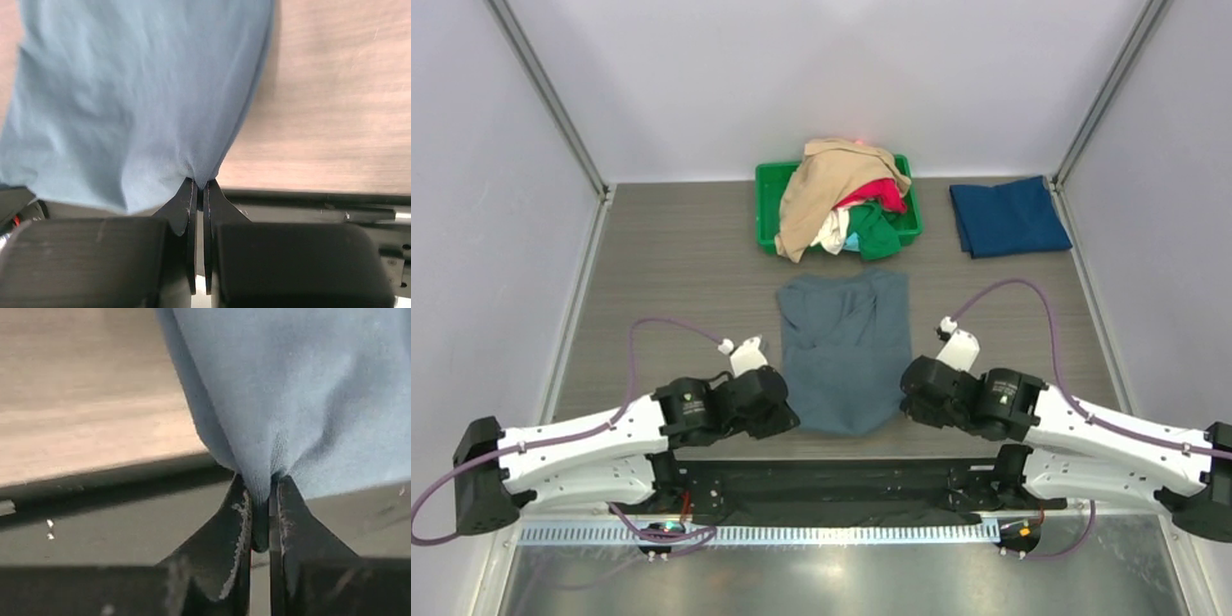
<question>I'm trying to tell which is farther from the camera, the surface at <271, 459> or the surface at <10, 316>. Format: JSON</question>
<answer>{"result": "surface at <10, 316>"}</answer>
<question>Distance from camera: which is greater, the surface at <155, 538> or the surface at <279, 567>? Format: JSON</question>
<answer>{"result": "surface at <155, 538>"}</answer>
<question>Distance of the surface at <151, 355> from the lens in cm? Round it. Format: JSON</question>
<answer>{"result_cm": 21}</answer>
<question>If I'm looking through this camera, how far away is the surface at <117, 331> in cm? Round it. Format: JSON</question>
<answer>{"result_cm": 20}</answer>
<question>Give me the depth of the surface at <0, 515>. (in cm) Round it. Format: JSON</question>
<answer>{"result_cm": 22}</answer>
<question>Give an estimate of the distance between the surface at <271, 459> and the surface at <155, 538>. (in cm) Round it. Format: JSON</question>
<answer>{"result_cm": 13}</answer>
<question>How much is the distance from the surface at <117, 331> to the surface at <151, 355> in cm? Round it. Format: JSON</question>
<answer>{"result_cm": 2}</answer>
